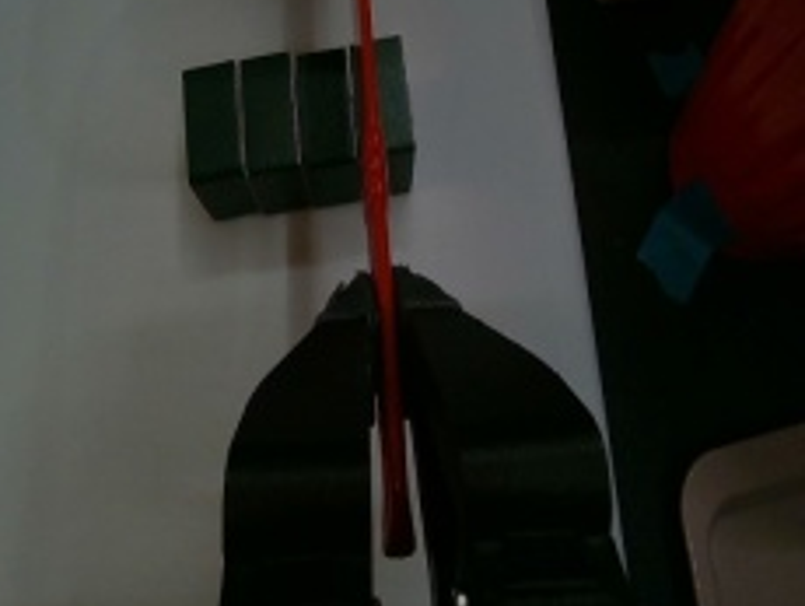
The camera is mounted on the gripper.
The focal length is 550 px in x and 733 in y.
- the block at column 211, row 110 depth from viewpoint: 22 cm.
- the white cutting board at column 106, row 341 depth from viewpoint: 23 cm.
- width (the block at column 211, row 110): 2 cm.
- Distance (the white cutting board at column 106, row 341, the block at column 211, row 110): 9 cm.
